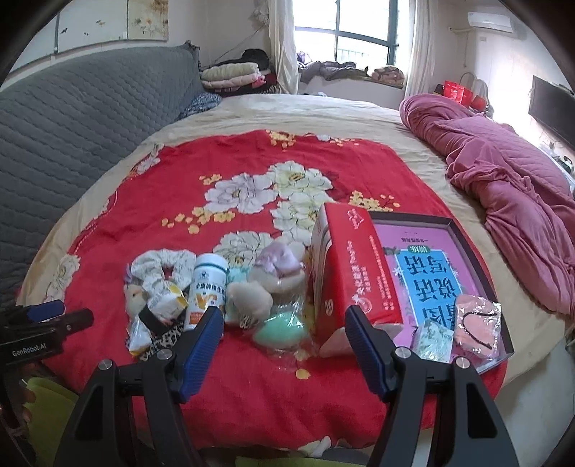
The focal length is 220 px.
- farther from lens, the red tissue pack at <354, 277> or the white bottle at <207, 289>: the white bottle
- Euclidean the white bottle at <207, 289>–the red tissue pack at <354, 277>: 16.8cm
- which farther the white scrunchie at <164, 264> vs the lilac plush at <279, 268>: the white scrunchie
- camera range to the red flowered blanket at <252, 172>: 51.2cm
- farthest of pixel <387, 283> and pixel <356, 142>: pixel <356, 142>
